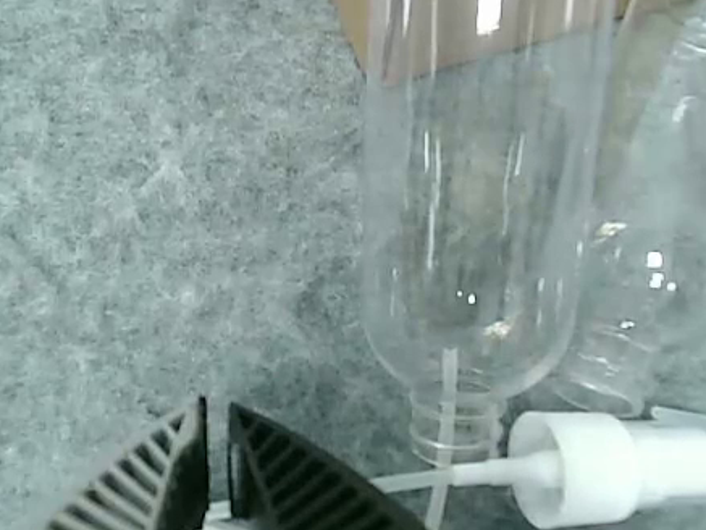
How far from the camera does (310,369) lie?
5.92 inches

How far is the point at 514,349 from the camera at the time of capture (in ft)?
0.497

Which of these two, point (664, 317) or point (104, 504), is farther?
point (664, 317)

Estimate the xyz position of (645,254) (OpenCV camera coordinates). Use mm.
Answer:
(61, -2, 160)

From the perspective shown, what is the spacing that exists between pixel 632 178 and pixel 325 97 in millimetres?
70

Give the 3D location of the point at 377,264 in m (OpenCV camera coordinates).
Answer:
(0.005, 0.000, 0.158)

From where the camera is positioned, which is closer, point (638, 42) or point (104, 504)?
point (104, 504)

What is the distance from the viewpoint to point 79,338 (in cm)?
15.0

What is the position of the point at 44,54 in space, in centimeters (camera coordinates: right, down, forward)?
(-7.3, -5.0, 17.1)

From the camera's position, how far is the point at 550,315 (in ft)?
0.506

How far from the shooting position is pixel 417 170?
16.4 centimetres

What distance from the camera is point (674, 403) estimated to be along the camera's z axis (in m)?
0.151

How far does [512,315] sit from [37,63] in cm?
12.3

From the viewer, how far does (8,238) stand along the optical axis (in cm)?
15.7

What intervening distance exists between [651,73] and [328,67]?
0.072m

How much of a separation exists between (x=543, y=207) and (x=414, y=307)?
0.036 meters

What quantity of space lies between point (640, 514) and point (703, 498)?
12 mm

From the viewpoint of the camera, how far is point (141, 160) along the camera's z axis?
16.3 centimetres

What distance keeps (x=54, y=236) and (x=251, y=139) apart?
0.049 meters

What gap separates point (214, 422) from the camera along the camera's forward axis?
0.146 m

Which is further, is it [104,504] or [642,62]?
[642,62]
